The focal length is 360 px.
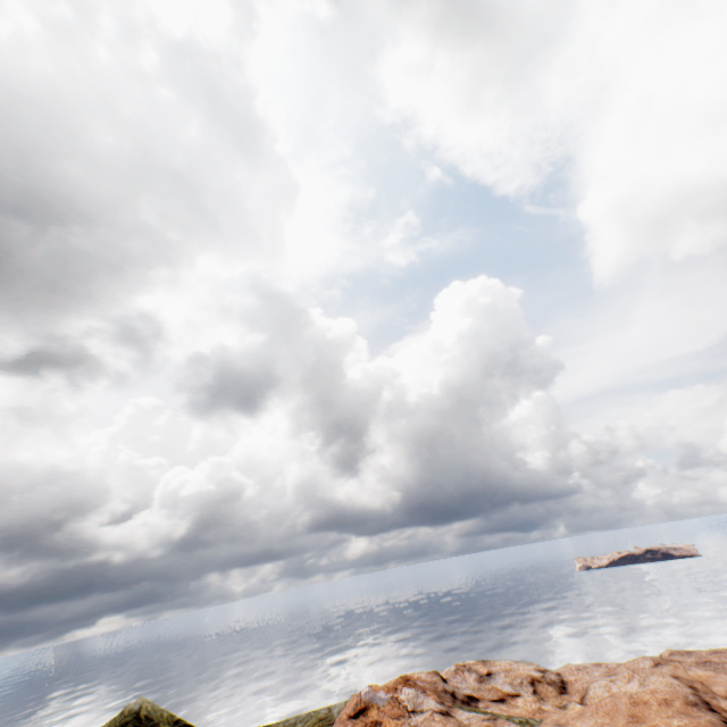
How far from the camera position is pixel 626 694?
27.4 meters

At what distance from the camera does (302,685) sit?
3132 inches

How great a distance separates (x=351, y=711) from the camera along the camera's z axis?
74.5ft

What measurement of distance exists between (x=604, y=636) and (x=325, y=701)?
59.7m

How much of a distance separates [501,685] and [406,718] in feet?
62.2

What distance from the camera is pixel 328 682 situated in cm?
7894

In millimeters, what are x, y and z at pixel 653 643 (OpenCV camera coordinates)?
(55941, 53970, 70062)

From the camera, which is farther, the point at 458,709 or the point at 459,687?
the point at 459,687

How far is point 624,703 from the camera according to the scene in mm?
26625

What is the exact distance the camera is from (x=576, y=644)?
2995 inches

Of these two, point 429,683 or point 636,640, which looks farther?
point 636,640

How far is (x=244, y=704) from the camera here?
2926 inches

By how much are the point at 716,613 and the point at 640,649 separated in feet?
91.6

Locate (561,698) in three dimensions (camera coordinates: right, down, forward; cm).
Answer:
(1755, 2962, 3219)

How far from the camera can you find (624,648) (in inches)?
2768

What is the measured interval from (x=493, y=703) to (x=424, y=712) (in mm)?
13779

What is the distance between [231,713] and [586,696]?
71349mm

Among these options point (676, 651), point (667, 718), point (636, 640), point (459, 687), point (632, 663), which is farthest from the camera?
point (636, 640)

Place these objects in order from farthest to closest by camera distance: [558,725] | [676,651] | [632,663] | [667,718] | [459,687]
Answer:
[676,651] > [632,663] > [459,687] > [558,725] > [667,718]

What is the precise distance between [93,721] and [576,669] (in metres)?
101

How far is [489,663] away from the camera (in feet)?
124

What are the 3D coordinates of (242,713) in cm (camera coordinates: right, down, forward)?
(-2334, 6760, 7012)

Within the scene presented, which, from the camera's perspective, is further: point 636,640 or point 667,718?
point 636,640
